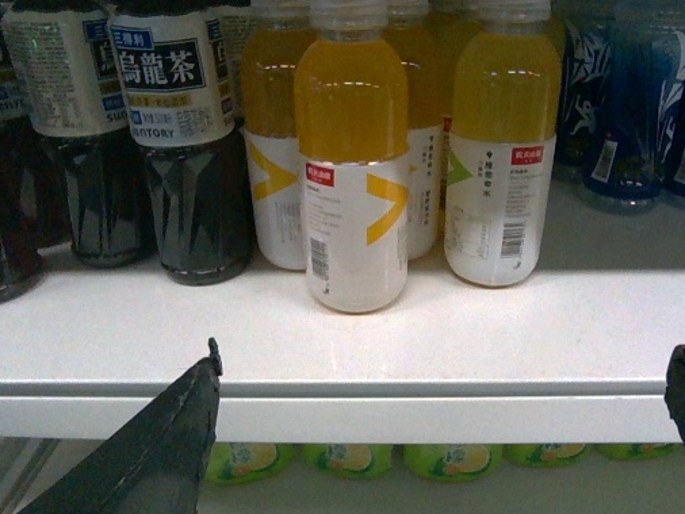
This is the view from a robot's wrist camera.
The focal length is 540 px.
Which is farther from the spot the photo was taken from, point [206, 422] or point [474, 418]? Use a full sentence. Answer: Of point [206, 422] and point [474, 418], the more remote from the camera is point [474, 418].
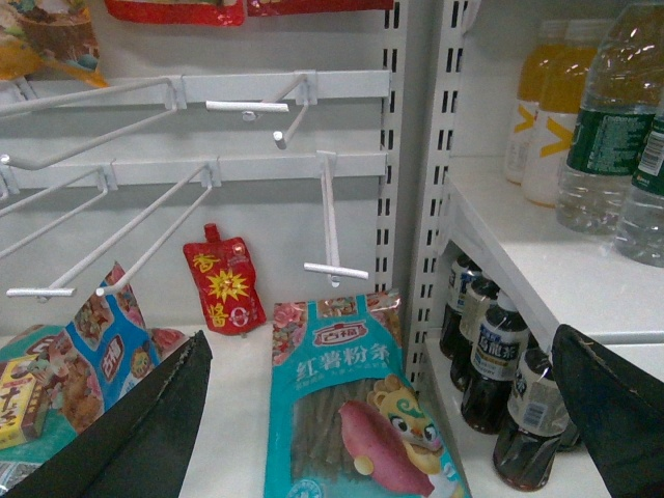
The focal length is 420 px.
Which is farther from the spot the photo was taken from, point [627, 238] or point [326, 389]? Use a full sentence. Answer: Of point [627, 238] and point [326, 389], the more remote from the camera is point [326, 389].
